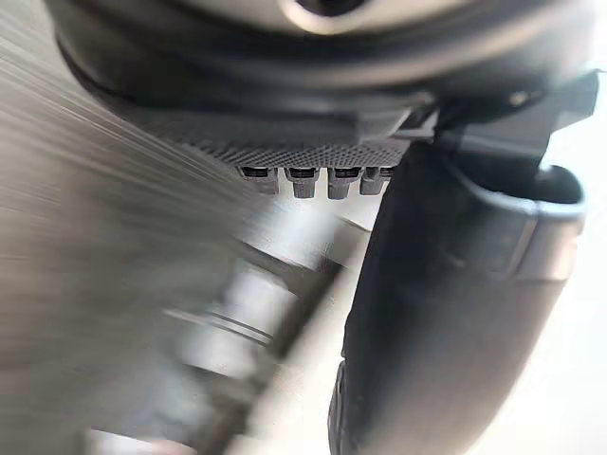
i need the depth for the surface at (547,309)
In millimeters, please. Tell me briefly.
I'd say 44 mm.

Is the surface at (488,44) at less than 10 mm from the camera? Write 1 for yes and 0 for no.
0

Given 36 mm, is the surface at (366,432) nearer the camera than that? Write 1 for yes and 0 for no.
0

